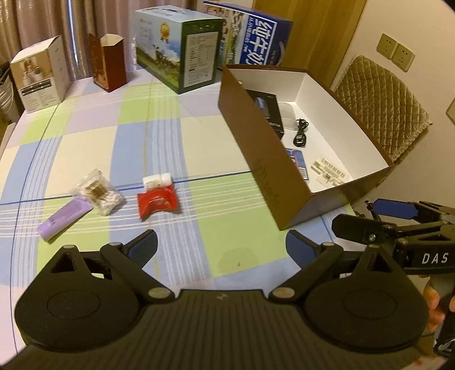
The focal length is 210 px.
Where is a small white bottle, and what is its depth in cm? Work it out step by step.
Position in the image: (157, 180)
Endpoints: (143, 184), (171, 177)
Size in the image = √((171 - 143)² + (184 - 177)²) = 29 px
Physical size ≈ 4.9 cm
Depth = focal length × physical size / size in the image = 210 × 4.9 / 29 = 35.5 cm
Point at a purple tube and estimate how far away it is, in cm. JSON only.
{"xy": [64, 218], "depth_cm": 27.4}
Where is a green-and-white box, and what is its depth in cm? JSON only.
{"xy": [179, 50], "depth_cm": 41.8}
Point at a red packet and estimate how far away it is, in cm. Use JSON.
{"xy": [158, 203], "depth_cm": 31.6}
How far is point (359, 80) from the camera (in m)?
0.653
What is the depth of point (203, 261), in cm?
29.5
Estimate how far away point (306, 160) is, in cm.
44.4
